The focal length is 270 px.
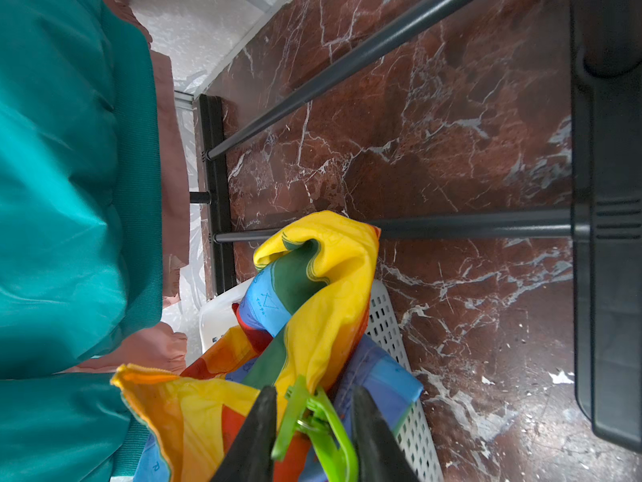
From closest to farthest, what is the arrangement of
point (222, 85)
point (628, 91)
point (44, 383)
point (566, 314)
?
point (628, 91) < point (566, 314) < point (44, 383) < point (222, 85)

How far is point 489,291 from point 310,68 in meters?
0.318

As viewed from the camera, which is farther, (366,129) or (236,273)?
(236,273)

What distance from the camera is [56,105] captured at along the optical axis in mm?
169

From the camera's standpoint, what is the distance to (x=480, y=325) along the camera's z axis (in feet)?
0.760

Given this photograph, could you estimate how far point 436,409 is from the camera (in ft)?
0.872

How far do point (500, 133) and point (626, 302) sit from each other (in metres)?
0.126

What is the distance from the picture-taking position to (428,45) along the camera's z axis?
243mm

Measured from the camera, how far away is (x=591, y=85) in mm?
148

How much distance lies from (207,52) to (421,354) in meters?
0.624

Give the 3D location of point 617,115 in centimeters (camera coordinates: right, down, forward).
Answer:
(14.9, -5.9, 14.2)

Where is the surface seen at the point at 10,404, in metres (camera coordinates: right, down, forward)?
(-0.239, 0.117, 0.198)

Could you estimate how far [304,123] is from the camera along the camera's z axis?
0.369 m

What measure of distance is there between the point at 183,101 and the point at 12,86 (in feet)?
2.077

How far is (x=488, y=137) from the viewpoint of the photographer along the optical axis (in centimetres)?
21.6

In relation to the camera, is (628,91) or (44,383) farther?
(44,383)

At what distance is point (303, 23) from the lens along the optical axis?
0.354 meters

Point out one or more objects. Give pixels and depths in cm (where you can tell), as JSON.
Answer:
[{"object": "red marbled tabletop", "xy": [456, 146], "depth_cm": 23.3}, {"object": "lime-green clothespin", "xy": [313, 425]}]
